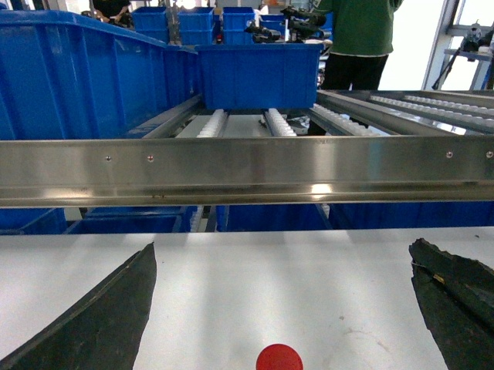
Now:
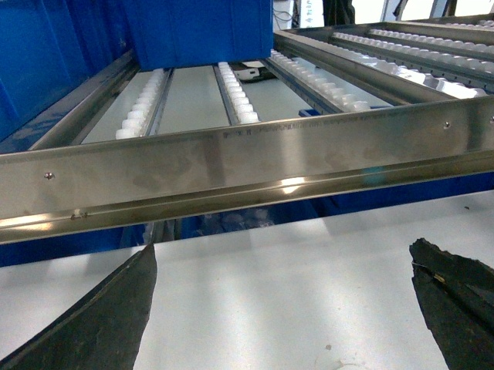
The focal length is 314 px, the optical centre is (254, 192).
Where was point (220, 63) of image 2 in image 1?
[270, 109]
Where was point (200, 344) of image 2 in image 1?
[237, 302]
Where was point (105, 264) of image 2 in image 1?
[164, 240]
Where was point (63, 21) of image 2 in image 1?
[159, 67]
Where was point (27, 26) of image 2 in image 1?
[139, 67]
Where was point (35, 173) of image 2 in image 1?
[142, 155]
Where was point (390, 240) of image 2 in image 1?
[403, 251]
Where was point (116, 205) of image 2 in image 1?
[188, 189]
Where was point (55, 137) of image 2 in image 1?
[154, 136]
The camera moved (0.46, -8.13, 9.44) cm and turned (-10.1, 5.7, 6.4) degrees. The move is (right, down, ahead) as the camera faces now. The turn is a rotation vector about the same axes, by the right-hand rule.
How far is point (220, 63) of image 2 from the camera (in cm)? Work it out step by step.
Match in image 1: (270, 109)
Lens distortion: small
With the camera's turn undone = (270, 109) rotated by (10.1, -5.7, -6.4) degrees = (226, 47)
Shift in y = 47 - 63 = -16 px
Pixels from centre = 47 - 192 = -145 px
Depth = (focal length * move down - pixels from centre * move ahead) / shift = (314 * (-8.13) - (-145) * 9.44) / (-16) = (-2552.82 - (-1368.8)) / (-16) = -1184.02 / (-16) = 74.0 cm
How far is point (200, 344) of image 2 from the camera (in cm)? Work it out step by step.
Match in image 1: (237, 302)
Lens distortion: small
With the camera's turn undone = (237, 302) rotated by (10.1, -5.7, -6.4) degrees = (216, 246)
Shift in y = 246 - 344 = -98 px
Pixels from centre = 246 - 192 = 54 px
Depth = (focal length * move down - pixels from centre * move ahead) / shift = (314 * (-8.13) - 54 * 9.44) / (-98) = (-2552.82 - 509.76) / (-98) = -3062.58 / (-98) = 31.3 cm
